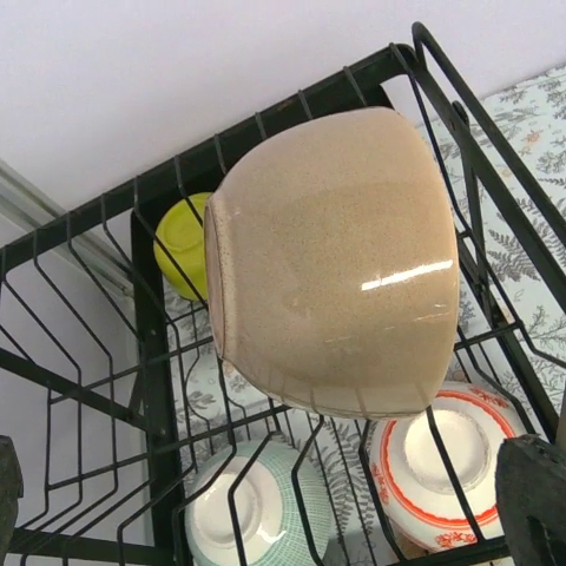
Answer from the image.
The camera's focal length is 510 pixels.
Query: To slide the white bowl @ 476,419 to the horizontal centre of the photo, which way should it move, left or right?
a: right
b: left
Result: b
Query: The white bowl @ 476,419 should sit in the middle of the final image. Adding canvas is not allowed, only trimming: which side, right or left?
a: right
b: left
Result: b
Query: Which side border of the image, right or left, has more space between it and the yellow-green bowl @ 178,230?
a: left
b: right
Result: b
